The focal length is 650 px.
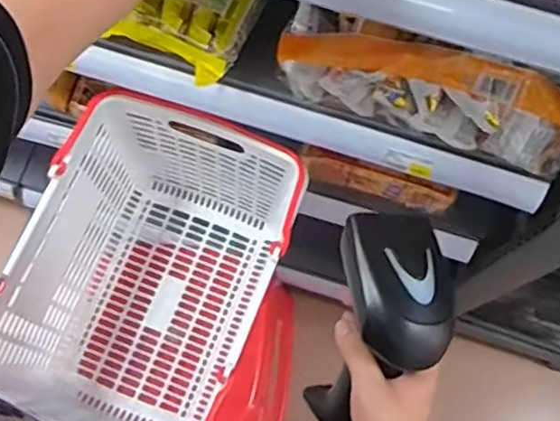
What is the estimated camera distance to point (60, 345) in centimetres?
95.7

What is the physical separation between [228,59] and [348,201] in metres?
0.332

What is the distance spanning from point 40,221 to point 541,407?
1369mm

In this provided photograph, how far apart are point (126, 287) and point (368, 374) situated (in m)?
0.671

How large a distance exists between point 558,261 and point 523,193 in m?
0.186

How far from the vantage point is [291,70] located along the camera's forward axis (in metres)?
0.703

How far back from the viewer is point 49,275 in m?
0.880

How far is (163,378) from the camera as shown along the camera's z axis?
0.967m

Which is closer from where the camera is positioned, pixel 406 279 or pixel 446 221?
pixel 406 279

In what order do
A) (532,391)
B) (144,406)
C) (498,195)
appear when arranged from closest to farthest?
1. (498,195)
2. (144,406)
3. (532,391)

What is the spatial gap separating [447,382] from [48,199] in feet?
3.862

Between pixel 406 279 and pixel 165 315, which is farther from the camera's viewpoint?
pixel 165 315

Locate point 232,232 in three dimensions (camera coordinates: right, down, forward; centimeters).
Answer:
(-7.6, 3.6, 103.6)

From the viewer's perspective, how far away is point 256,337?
3.288 ft

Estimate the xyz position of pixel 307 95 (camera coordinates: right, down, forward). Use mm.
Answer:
(31, -129, 732)

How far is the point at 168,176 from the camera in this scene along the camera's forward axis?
105.2 cm

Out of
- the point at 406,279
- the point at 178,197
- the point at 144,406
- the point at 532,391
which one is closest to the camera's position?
the point at 406,279

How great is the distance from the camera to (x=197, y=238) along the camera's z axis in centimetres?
103.7

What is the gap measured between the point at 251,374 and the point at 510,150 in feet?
1.708

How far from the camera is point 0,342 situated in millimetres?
821

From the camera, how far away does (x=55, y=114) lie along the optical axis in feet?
3.373

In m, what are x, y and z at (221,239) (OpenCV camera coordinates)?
(-0.094, 0.047, 1.035)

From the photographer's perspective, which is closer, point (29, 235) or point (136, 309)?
point (29, 235)
